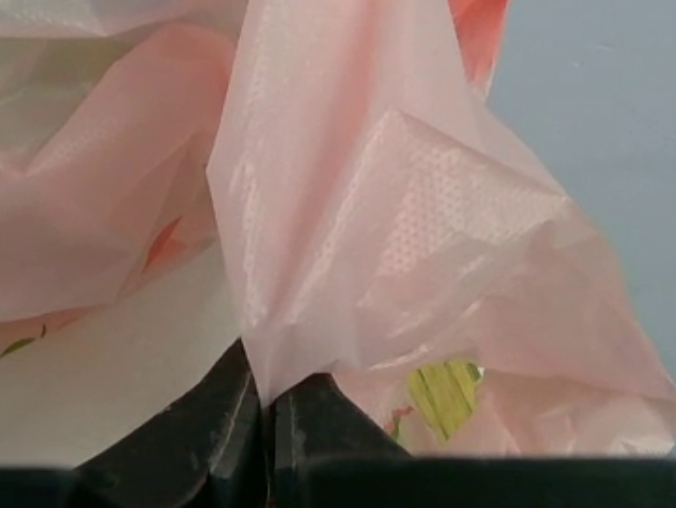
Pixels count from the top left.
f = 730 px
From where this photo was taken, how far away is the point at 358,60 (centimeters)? 13.3 cm.
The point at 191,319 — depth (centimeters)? 28.1 cm.
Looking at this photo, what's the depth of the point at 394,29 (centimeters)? 13.2 cm.
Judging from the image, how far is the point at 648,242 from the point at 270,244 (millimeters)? 526 mm.
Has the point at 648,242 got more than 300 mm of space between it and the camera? Yes.
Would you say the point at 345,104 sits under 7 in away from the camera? Yes.
